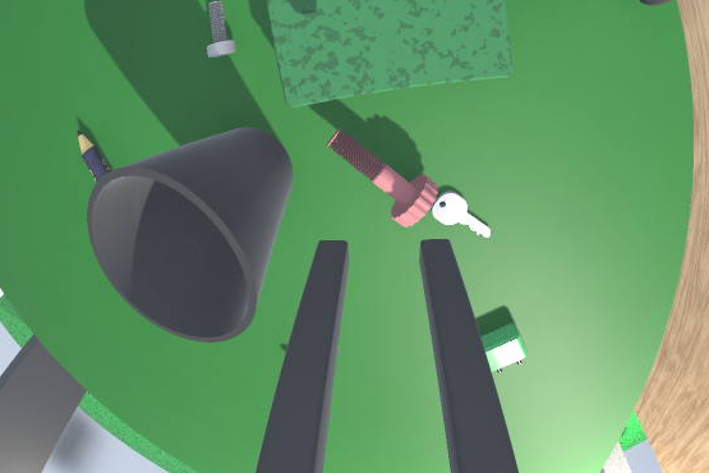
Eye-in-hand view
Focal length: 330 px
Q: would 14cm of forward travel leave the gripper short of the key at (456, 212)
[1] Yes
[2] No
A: 2
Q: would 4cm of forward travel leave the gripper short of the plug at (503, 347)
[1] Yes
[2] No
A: 1
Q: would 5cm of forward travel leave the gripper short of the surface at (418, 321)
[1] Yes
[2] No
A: 1
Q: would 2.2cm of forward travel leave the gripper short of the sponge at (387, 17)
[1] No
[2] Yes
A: 2
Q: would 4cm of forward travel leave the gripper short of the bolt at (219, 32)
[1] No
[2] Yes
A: 2
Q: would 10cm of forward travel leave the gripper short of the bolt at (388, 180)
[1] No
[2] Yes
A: 1
